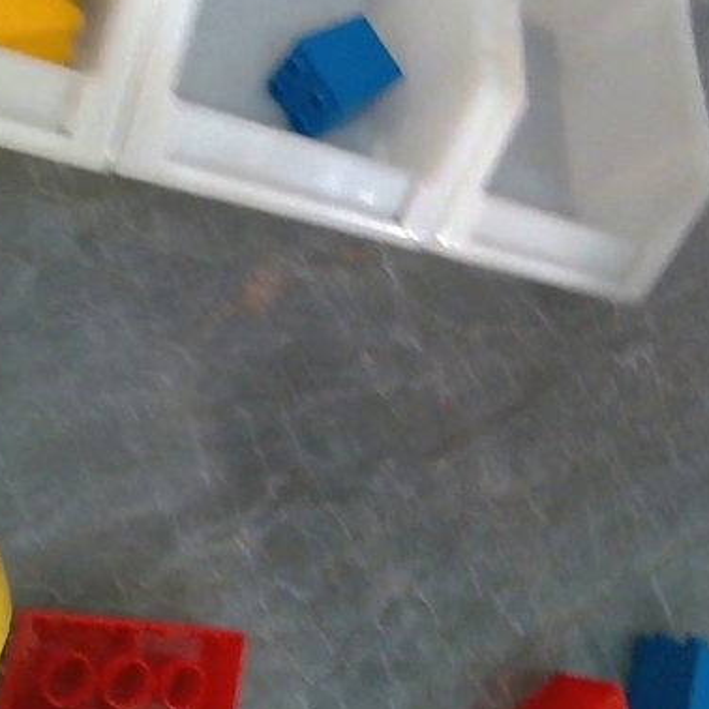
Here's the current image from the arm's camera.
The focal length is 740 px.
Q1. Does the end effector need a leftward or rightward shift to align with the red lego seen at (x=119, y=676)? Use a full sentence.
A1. Relative to the gripper, the red lego seen at (x=119, y=676) is on the left.

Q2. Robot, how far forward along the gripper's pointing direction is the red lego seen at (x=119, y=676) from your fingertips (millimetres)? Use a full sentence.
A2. Measured along the approach axis, the fingertips are short of the red lego seen at (x=119, y=676) by 68 millimetres.

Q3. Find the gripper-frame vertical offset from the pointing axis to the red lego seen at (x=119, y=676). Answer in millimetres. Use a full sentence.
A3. In the gripper frame, the vertical correction needed to align with the red lego seen at (x=119, y=676) is 111 millimetres down.

